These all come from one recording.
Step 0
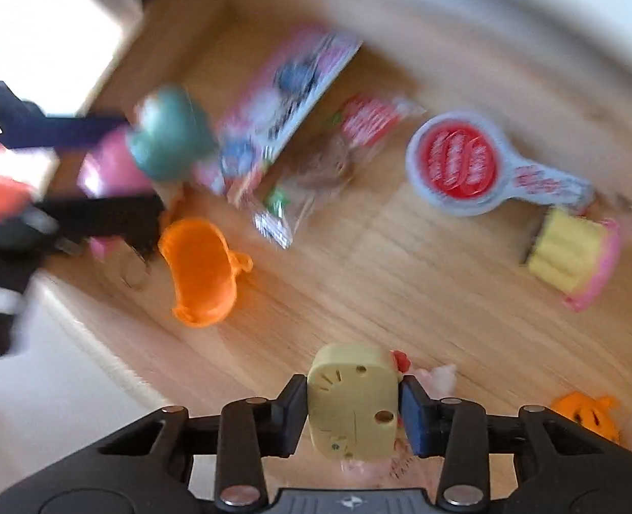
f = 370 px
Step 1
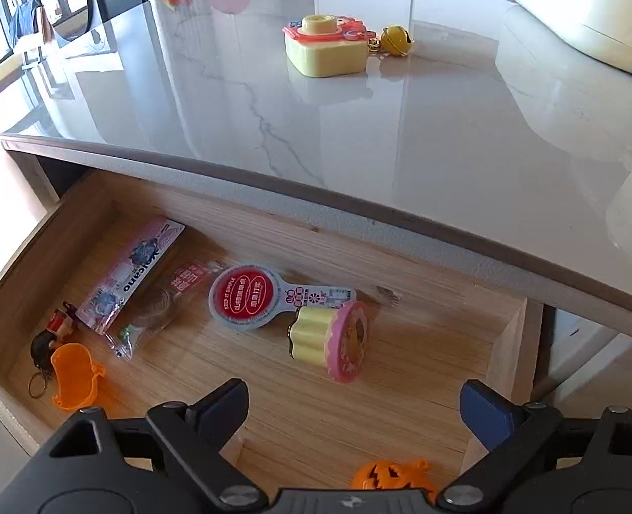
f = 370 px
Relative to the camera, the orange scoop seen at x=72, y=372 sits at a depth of 0.251 meters.
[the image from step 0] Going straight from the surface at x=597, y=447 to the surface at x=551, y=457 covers 0.014 meters.
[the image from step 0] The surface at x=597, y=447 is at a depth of 0.056 meters.
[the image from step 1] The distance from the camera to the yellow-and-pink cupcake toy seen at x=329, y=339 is 0.237 meters.
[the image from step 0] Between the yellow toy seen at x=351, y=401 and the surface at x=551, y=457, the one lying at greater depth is the yellow toy seen at x=351, y=401.
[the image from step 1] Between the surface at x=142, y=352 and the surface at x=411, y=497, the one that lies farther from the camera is the surface at x=142, y=352.
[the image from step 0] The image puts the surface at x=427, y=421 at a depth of 0.094 meters.
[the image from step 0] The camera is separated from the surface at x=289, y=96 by 0.215 meters.
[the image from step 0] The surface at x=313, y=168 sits 0.228 meters from the camera.
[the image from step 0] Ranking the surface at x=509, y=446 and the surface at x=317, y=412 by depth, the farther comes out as the surface at x=317, y=412.
